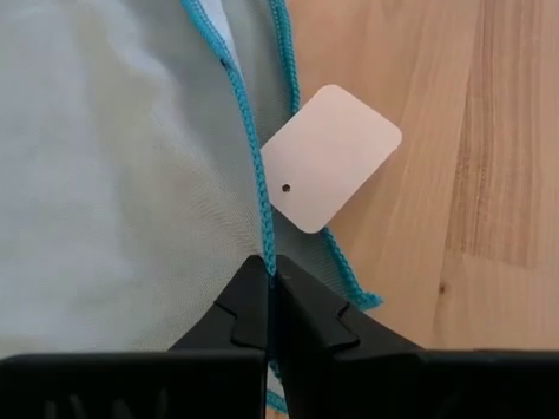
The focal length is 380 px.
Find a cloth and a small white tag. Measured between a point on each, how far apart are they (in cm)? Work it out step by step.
Cloth: pixel (60, 220), depth ≈ 14.9 cm
Small white tag: pixel (330, 146), depth ≈ 14.6 cm
Gap in the image plane ≈ 10.8 cm
Depth gap = 14.9 − 14.6 = 0.3 cm
Total distance = √(gap in the image plane² + depth gap²) = √(10.8² + 0.3²) = 10.8 cm
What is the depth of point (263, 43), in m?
0.165
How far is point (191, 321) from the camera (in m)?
0.140
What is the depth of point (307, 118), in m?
0.149
